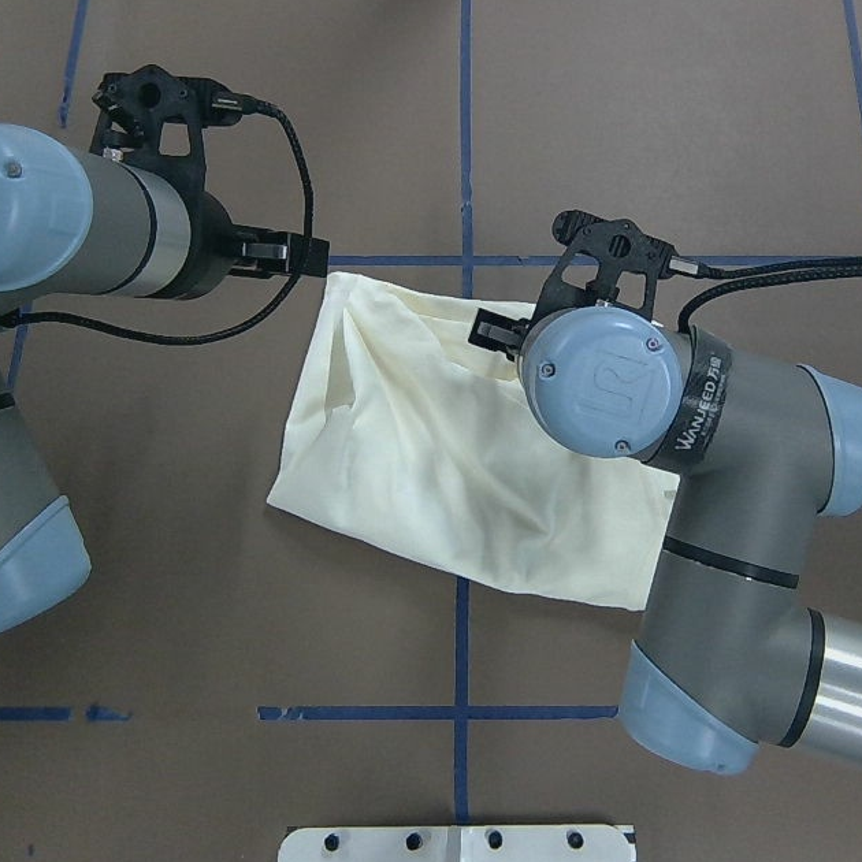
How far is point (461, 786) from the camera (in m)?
0.74
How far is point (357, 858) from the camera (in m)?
0.71
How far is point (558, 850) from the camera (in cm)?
70.7
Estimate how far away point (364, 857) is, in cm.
70.8
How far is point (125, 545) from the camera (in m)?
0.80
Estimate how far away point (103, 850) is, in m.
0.72
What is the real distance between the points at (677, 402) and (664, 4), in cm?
67.4
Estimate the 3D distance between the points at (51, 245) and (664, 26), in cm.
74.1
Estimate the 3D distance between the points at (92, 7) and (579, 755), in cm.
86.8
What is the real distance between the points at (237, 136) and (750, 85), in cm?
51.9
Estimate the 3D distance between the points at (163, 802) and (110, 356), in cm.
37.8
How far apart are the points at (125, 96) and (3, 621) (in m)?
0.30
